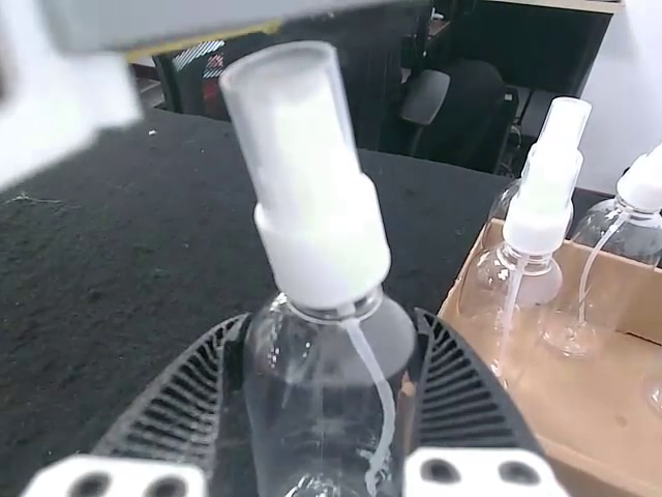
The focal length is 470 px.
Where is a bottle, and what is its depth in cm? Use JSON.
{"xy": [329, 347], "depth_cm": 10.4}
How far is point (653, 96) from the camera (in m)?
1.394
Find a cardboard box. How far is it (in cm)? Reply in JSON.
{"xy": [584, 408], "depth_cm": 24.4}
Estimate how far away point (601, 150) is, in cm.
157.0
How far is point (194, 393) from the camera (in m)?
0.093
